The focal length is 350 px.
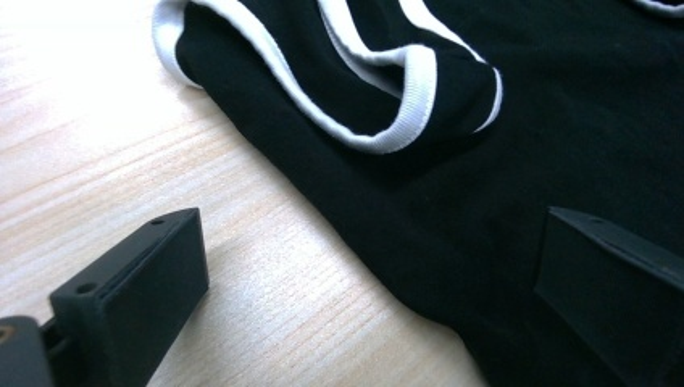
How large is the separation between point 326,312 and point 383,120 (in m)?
0.060

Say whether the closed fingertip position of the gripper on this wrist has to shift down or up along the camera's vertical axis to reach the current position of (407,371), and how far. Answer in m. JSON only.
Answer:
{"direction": "down", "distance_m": 0.043}

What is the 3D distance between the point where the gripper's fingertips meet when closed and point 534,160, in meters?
0.057

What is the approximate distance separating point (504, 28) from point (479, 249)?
0.371ft

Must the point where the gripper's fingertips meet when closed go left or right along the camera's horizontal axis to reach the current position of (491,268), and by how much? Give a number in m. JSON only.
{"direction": "right", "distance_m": 0.030}

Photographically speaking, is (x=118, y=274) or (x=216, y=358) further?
(x=216, y=358)

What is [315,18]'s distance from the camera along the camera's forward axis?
118 millimetres

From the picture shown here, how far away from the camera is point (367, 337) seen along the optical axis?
0.103m

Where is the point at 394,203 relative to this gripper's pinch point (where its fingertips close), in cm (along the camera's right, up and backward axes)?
(0.5, 0.5, 1.5)

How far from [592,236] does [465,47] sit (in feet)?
0.306

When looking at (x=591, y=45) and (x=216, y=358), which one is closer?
(x=216, y=358)

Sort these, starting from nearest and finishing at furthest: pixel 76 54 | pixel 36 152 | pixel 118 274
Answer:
pixel 118 274, pixel 36 152, pixel 76 54

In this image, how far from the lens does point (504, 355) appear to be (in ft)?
0.275

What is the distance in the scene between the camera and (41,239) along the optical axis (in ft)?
0.349

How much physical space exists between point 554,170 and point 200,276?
110 mm

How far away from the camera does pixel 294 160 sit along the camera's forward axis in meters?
0.100

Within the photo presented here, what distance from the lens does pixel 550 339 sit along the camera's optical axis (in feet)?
0.279

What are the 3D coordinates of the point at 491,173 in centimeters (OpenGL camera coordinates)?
(4.6, 0.6, -10.7)

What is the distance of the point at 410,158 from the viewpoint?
0.338 feet

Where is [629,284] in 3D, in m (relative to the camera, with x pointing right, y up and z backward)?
(0.052, -0.017, -0.063)

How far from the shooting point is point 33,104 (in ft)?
0.429

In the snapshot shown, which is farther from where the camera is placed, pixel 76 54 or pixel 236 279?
pixel 76 54

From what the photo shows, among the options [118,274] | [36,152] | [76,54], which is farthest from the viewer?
[76,54]

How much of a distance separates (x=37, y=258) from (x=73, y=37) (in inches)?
4.02

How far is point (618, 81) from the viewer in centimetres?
14.7

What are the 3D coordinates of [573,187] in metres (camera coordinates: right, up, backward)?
(0.072, 0.002, -0.108)

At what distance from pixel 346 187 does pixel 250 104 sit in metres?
0.038
